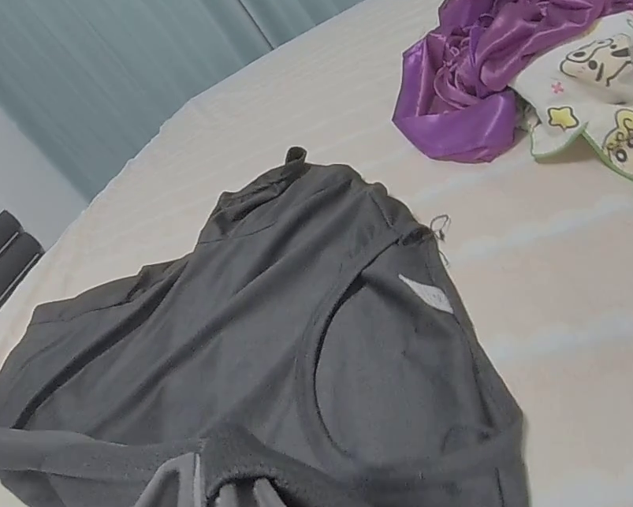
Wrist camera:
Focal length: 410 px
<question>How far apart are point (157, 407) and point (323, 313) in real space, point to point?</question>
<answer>The straight-line distance between point (157, 407) and point (323, 313) is 136 millimeters.</answer>
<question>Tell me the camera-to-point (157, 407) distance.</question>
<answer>From where the picture was taken, point (157, 407) is about 267 millimeters away.</answer>
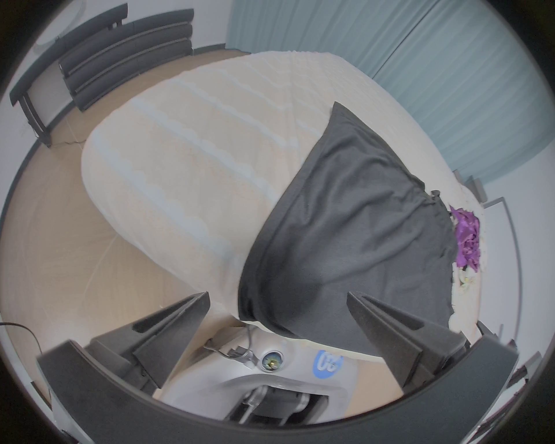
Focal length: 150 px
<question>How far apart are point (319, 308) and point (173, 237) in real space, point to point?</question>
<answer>The straight-line distance between point (319, 308) and point (173, 237) is 158 millimeters.</answer>
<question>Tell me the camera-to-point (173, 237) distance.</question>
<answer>From where the picture was taken, point (173, 237) is about 122 millimeters away.</answer>
